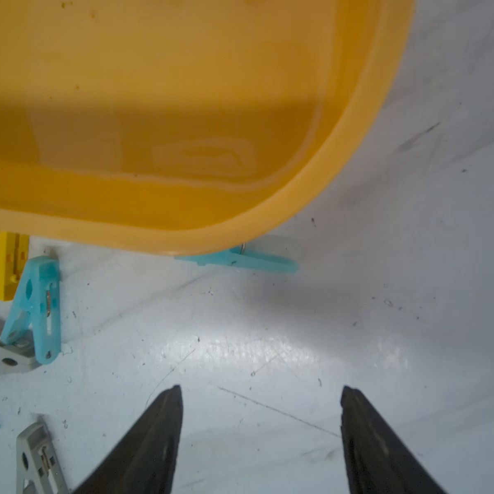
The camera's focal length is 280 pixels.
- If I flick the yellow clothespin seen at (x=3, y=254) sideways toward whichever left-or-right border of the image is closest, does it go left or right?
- Left
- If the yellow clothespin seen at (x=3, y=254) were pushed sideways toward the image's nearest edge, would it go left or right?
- Left
